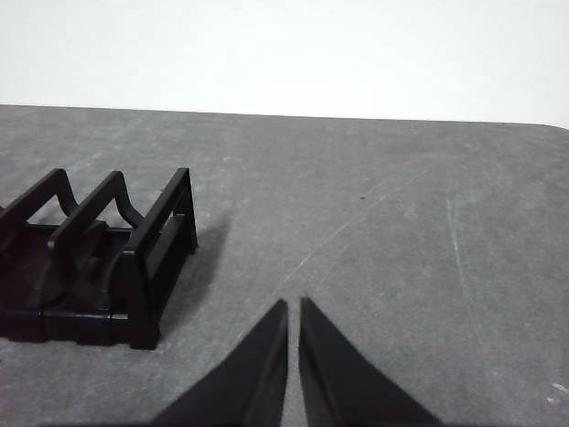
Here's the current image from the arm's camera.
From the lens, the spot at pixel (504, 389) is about twenty-five centimetres away.
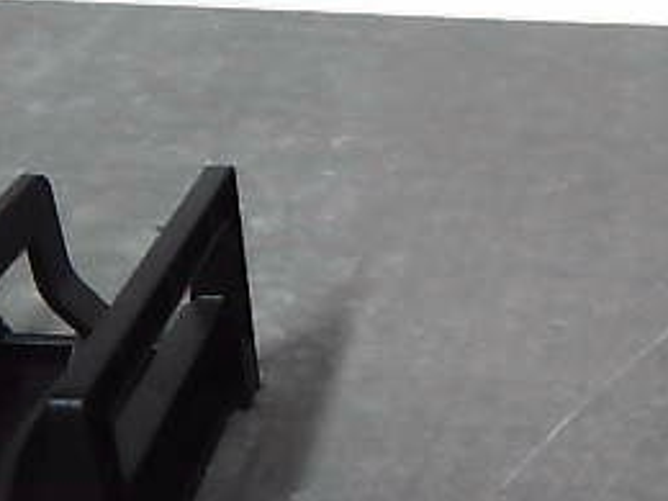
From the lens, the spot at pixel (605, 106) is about fifty-nine centimetres away.
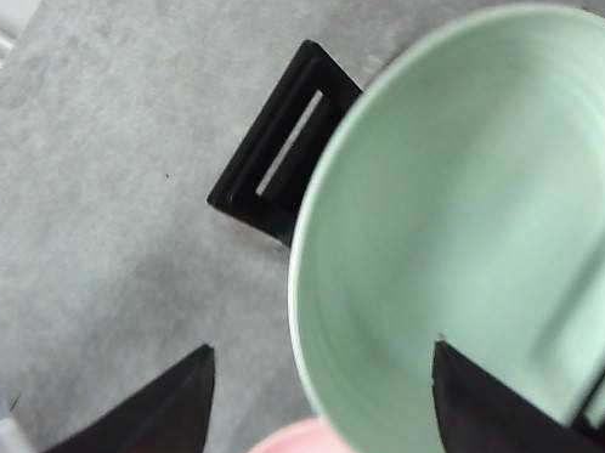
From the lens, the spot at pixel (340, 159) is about nineteen centimetres away.
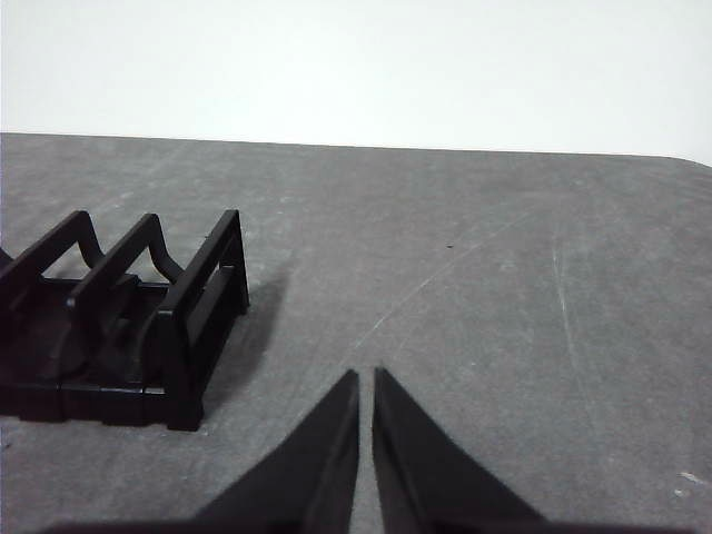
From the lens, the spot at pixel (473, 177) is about sixty-three centimetres away.
